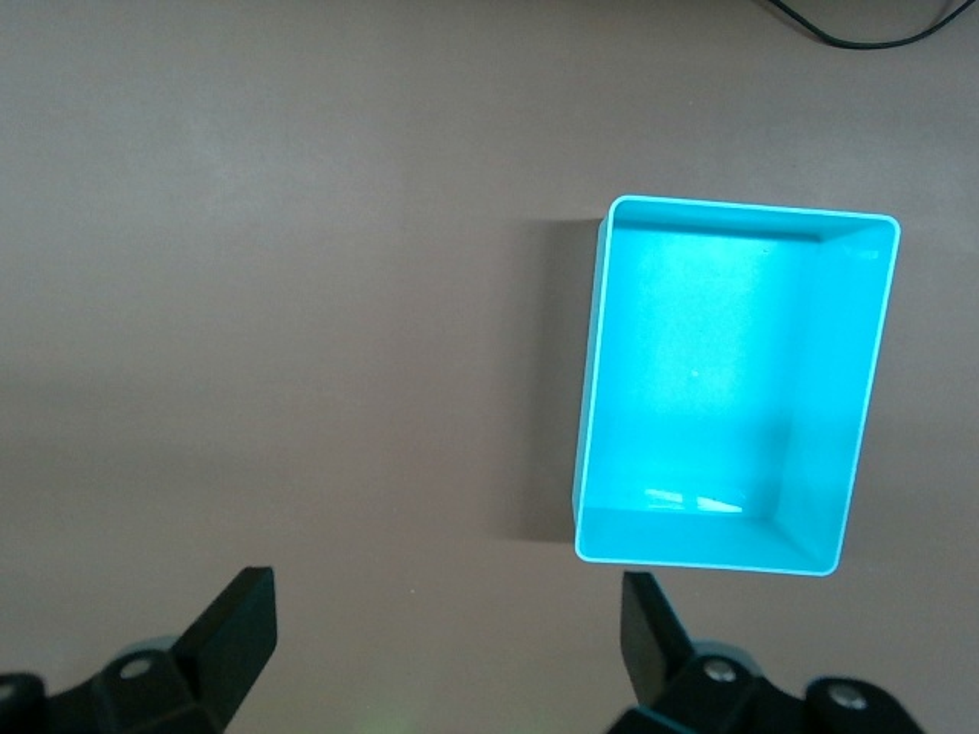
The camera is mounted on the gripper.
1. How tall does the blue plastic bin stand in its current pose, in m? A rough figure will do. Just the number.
0.09
